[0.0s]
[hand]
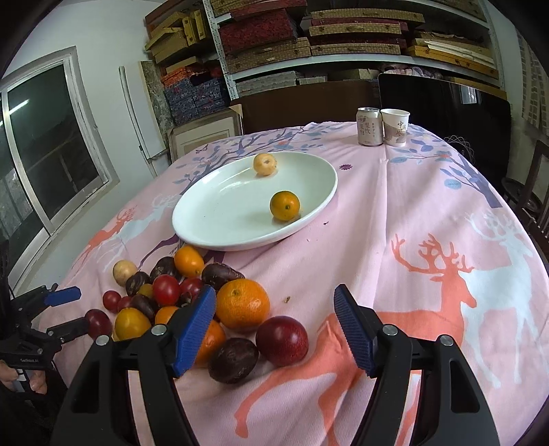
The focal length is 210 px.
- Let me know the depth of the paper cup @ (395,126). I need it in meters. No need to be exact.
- approximately 0.38m
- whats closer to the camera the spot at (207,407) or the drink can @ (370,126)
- the spot at (207,407)
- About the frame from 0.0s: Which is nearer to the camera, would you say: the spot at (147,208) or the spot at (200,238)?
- the spot at (200,238)
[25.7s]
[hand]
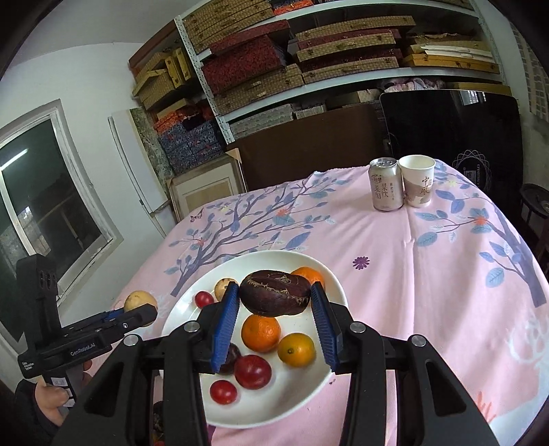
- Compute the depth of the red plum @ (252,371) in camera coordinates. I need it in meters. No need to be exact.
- approximately 0.17m
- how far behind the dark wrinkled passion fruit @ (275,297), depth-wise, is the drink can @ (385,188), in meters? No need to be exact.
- approximately 0.23m
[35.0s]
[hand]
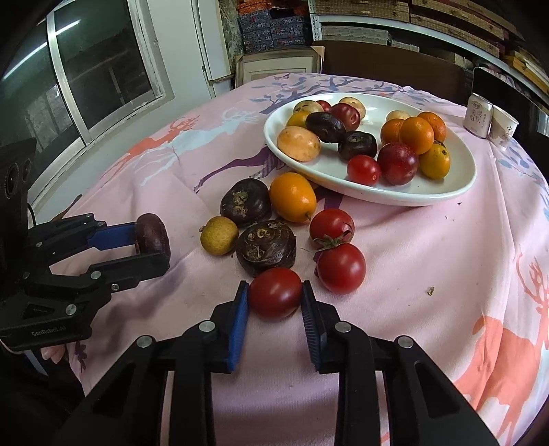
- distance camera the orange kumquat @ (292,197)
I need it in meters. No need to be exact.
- approximately 0.15m
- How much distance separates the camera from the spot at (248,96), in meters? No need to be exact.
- approximately 0.42m
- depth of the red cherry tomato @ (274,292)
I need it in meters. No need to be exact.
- approximately 0.11m
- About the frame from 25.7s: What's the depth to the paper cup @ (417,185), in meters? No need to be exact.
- approximately 0.30m
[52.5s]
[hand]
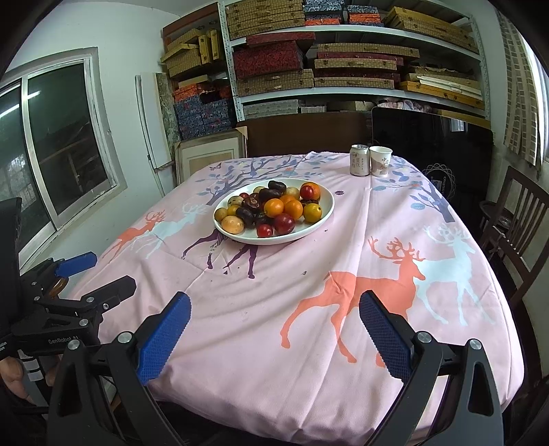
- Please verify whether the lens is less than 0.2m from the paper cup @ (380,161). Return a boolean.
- false
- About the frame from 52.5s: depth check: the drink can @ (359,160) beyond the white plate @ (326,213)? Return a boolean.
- true
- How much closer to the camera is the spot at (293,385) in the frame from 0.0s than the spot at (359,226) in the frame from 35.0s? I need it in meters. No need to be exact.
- 0.04m
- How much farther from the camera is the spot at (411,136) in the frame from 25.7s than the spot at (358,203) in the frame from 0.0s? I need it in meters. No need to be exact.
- 0.52m
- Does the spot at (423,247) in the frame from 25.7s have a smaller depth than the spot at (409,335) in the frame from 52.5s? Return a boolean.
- false
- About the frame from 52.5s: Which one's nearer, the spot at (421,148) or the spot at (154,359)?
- the spot at (154,359)
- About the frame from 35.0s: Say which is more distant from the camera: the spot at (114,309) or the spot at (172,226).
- the spot at (172,226)
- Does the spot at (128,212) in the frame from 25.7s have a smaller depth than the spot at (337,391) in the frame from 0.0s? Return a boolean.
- false
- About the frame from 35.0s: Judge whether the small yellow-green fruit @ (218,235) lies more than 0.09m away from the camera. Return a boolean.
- true
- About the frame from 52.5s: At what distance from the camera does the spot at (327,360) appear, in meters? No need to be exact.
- approximately 0.19m
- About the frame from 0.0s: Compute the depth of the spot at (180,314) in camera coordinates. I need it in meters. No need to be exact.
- approximately 0.08m
